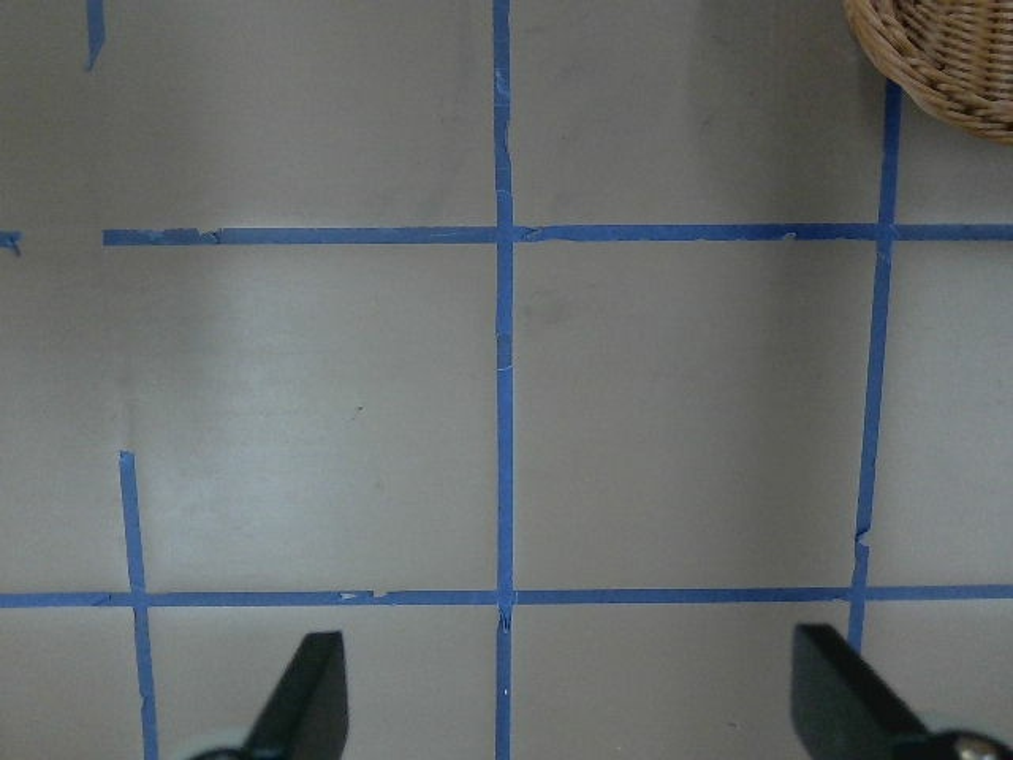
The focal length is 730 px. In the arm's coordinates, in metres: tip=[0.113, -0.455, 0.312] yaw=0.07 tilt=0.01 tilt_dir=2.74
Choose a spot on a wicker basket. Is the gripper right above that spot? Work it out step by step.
Wicker basket: at (944, 48)
Spot straight below the gripper: (533, 426)
Offset right in the image ≈ 0.246 m
Offset up in the image ≈ 0.224 m
Image right, in the arm's axes = (cos(yaw), sin(yaw)) = (cos(0.07), sin(0.07)) = (0.998, 0.070)
Image up, in the arm's axes = (-sin(yaw), cos(yaw)) = (-0.070, 0.998)
Move = offset right × image right + offset up × image up = 0.246 × (0.998, 0.070) + 0.224 × (-0.070, 0.998) = (0.230, 0.241) m
Target = tip + move = (0.113, -0.455) + (0.230, 0.241) = (0.343, -0.214) m
Distance to move = √(0.230² + 0.241²) = 0.333 m
Lined up (within 0.02 m)? 0.333 ≥ 0.02, so no
